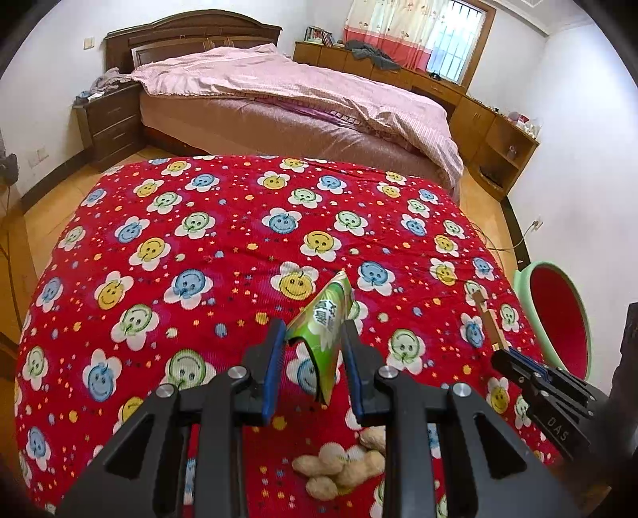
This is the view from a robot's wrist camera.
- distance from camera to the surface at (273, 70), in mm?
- 1263 millimetres
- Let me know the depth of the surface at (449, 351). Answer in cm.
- 18.0 centimetres
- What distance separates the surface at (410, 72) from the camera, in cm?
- 212.3 centimetres
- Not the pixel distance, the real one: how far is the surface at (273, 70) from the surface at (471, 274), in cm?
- 173.0 centimetres
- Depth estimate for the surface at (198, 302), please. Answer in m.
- 0.167 metres
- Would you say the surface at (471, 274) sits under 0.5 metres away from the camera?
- yes
